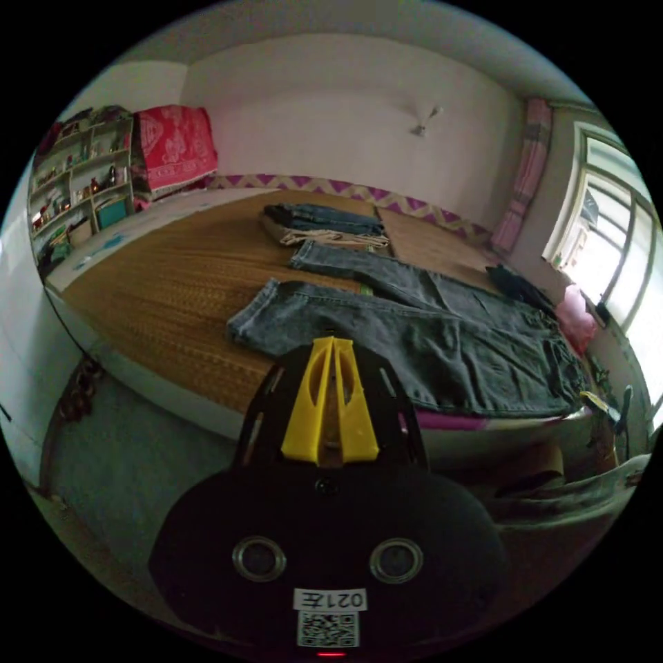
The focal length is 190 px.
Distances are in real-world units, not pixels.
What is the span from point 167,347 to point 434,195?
2.374m

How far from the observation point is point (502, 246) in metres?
1.494

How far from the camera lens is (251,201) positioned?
1.067m

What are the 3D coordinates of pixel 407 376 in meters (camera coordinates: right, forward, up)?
(0.107, 0.278, -0.057)

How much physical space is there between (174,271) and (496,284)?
1.283 metres

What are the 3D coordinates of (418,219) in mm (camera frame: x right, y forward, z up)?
(813, 1620, 1154)

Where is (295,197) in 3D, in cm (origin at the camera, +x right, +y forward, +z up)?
(-32.1, 129.4, 110.0)

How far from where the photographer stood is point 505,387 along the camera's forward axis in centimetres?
29.9

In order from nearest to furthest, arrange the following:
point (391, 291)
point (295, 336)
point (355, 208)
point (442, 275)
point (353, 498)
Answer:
point (353, 498) → point (295, 336) → point (391, 291) → point (442, 275) → point (355, 208)

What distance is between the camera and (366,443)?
6.4 centimetres

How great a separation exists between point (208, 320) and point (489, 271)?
4.034 feet

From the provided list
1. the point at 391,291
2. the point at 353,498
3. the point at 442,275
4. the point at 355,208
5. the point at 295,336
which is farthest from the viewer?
the point at 355,208

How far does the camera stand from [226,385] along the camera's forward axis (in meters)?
0.214

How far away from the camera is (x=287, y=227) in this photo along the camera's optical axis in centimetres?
51.8

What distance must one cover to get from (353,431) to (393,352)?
0.250 meters

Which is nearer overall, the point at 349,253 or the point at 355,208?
the point at 349,253

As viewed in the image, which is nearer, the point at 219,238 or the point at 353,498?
the point at 353,498

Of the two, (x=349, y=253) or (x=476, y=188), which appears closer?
(x=349, y=253)

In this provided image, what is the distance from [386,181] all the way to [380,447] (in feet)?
7.426

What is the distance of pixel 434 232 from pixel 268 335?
1593mm

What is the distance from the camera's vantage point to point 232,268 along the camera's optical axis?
40.4 cm

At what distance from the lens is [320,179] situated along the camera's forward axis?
5.353ft

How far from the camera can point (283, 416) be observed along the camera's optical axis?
0.073 m
